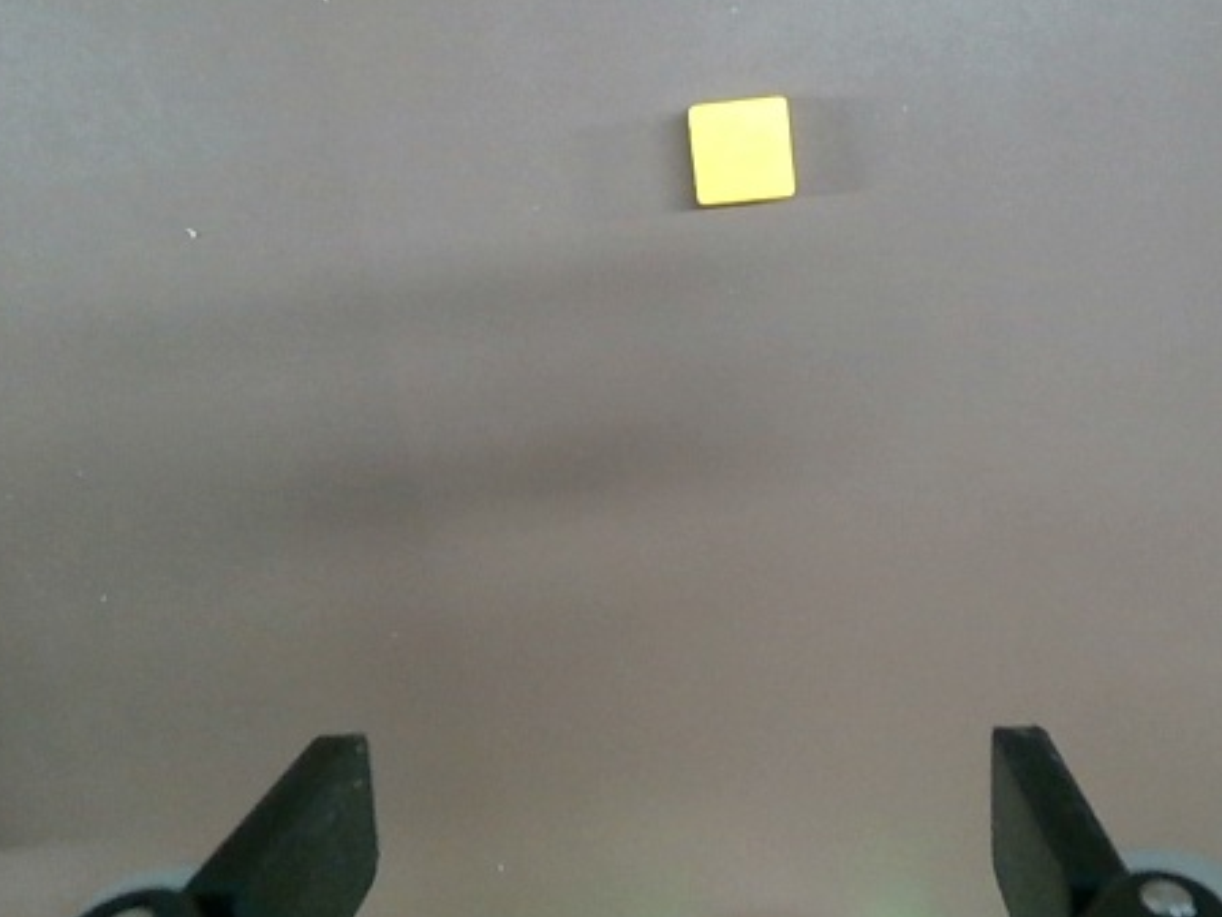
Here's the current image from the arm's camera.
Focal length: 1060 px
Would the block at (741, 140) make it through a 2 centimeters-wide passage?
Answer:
No
